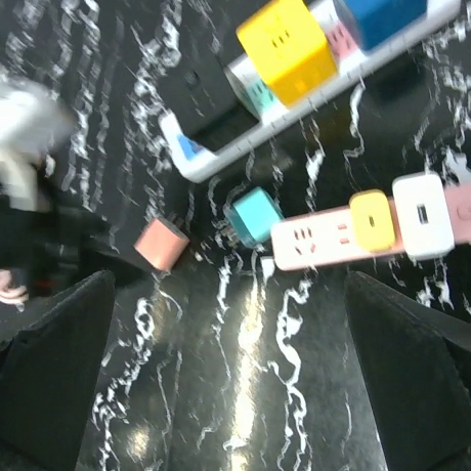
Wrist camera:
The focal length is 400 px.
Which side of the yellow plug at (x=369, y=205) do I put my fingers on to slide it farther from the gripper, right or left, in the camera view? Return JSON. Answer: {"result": "left"}
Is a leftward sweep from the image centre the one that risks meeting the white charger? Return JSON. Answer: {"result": "no"}
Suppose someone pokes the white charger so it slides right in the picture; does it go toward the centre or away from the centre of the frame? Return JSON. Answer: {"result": "away from the centre"}
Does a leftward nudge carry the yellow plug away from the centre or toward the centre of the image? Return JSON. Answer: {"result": "toward the centre"}
